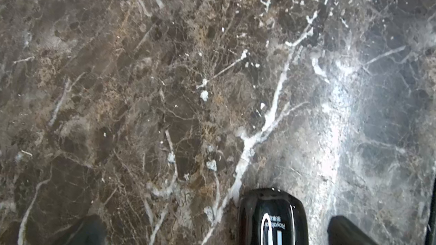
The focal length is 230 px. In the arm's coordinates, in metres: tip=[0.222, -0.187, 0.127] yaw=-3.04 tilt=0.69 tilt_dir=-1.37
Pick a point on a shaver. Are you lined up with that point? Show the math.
Shaver: pixel (273, 242)
Spot straight below the gripper: (224, 184)
Error right in the picture ≈ 0.037 m
Error up in the picture ≈ -0.035 m
Picture right, in the arm's axes = (cos(yaw), sin(yaw)) = (cos(-3.04), sin(-3.04)) = (-0.995, -0.101)
Picture up, in the arm's axes = (-sin(yaw), cos(yaw)) = (0.101, -0.995)
Move = error right * picture right + error up * picture up = 0.037 * (-0.995, -0.101) + (-0.035) * (0.101, -0.995) = (-0.040, 0.031) m
New position = tip + move = (0.222, -0.187) + (-0.040, 0.031) = (0.182, -0.156) m
Distance to move = sqrt((-0.040)^2 + 0.031^2) = 0.051 m
Lined up (within 0.02 m)? 0.051 >= 0.02, so no
